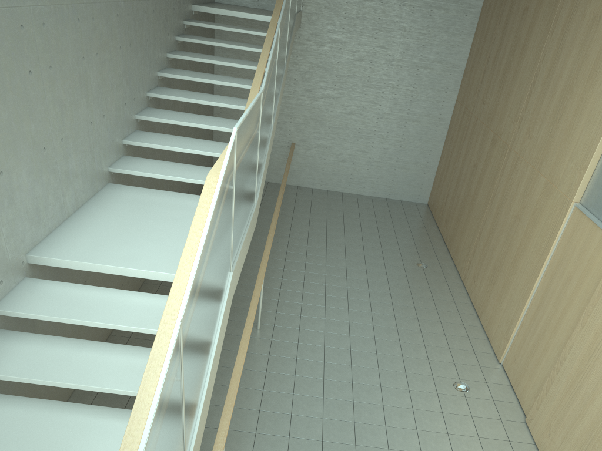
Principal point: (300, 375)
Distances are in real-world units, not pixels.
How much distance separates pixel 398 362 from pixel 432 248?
3839mm

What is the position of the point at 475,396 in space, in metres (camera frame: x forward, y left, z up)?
(5.67, -1.99, -0.24)

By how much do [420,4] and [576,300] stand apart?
23.3ft

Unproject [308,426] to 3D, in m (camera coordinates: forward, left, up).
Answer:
(4.95, -0.08, -0.51)

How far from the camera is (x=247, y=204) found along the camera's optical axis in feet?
14.4

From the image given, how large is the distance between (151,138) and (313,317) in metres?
2.82

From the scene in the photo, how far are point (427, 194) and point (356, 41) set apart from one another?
10.6 ft

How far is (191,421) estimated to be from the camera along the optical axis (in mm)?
2907

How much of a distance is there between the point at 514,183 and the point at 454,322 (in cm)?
191

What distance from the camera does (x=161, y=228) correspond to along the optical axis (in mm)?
4429

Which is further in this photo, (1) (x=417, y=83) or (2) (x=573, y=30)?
(1) (x=417, y=83)

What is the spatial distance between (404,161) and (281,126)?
103 inches

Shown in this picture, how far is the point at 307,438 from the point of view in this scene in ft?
15.8

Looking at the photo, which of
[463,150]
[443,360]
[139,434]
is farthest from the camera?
[463,150]

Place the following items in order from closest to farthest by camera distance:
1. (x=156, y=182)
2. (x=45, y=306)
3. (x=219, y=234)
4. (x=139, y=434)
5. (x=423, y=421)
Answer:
(x=139, y=434)
(x=219, y=234)
(x=45, y=306)
(x=423, y=421)
(x=156, y=182)

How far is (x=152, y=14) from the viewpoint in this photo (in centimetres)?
583

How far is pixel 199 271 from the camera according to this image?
2568 millimetres

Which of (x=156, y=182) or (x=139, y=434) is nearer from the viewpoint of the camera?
(x=139, y=434)

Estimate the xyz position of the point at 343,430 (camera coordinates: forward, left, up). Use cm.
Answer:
(496, -42, -56)

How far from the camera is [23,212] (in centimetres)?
367

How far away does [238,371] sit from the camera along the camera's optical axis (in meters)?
4.13

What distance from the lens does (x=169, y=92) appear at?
6.14 meters

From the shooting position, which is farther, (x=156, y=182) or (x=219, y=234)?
(x=156, y=182)
